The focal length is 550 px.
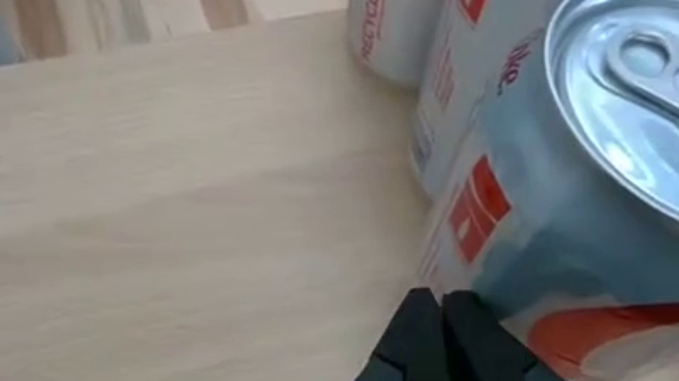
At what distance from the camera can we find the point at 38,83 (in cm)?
22.4

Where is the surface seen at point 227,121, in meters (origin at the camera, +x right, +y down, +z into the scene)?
(-0.043, -0.027, 0.222)

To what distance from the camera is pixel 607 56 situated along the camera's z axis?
0.080 metres

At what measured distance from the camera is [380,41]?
0.215 metres

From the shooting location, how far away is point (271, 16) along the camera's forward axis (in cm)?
45.7

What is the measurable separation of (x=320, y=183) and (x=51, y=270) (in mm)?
94

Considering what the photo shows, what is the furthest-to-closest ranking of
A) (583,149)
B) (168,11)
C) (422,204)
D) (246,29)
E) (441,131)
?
1. (168,11)
2. (246,29)
3. (422,204)
4. (441,131)
5. (583,149)

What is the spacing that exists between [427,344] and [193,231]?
13.4 cm

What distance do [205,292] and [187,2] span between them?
1.112 ft

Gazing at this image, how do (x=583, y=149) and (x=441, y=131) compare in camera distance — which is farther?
(x=441, y=131)

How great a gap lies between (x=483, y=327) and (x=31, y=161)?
183 millimetres

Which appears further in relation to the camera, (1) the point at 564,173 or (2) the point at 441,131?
(2) the point at 441,131

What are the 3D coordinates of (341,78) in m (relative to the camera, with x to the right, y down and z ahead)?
(0.001, -0.047, 0.236)

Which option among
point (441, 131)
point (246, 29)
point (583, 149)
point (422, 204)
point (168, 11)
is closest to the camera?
point (583, 149)

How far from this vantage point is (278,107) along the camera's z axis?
0.227 metres

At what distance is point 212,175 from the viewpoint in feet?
0.686

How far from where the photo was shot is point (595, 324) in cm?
8.7

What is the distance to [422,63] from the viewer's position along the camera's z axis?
0.213 metres

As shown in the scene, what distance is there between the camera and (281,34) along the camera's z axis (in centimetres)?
24.7

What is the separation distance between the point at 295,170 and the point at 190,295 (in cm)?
6.0

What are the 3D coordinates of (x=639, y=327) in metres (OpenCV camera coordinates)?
(0.048, 0.022, 0.083)

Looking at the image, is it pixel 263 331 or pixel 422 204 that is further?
pixel 422 204

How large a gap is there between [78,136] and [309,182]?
0.087m
